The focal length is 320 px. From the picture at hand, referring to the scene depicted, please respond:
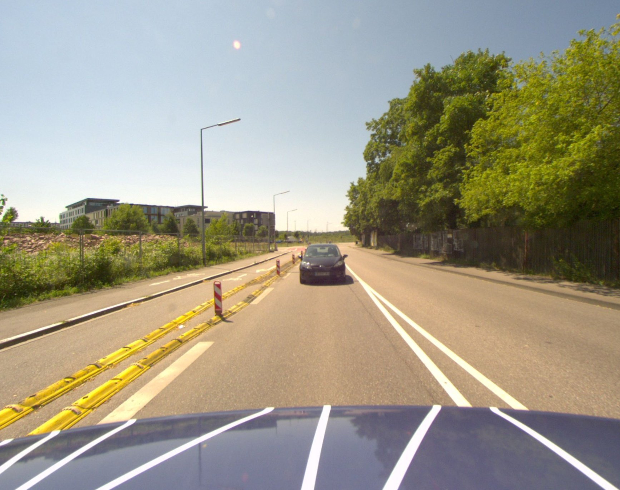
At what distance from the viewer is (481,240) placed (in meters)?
16.9

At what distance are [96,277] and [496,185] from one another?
570 inches

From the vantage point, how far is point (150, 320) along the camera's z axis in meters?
7.48

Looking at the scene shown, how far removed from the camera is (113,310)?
837 cm

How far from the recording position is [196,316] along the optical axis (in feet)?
24.3

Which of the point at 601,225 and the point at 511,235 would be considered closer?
the point at 601,225

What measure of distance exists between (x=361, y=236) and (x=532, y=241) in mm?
61213

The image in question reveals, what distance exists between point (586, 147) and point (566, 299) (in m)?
3.94

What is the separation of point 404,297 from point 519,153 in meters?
7.10

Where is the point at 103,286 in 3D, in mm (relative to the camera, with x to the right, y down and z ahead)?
(-7092, 1449, 11722)

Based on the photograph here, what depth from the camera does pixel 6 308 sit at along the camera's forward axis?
8.13m

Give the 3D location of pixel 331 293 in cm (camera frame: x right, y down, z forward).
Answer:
(73, 151, 1006)

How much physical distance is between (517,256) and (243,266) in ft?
51.2

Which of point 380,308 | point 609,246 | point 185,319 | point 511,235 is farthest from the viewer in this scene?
point 511,235

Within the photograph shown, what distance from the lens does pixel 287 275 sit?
15.6 meters

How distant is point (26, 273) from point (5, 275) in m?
1.59

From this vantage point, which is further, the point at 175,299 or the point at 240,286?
the point at 240,286

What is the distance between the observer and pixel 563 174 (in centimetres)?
810

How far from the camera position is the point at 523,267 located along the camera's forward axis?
13621 mm

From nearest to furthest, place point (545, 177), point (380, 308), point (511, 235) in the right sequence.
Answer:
point (380, 308) < point (545, 177) < point (511, 235)

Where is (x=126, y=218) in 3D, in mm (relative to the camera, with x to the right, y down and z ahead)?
(-33324, -4943, 61896)

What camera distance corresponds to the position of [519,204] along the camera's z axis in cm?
1025

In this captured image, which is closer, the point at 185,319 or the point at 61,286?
the point at 185,319
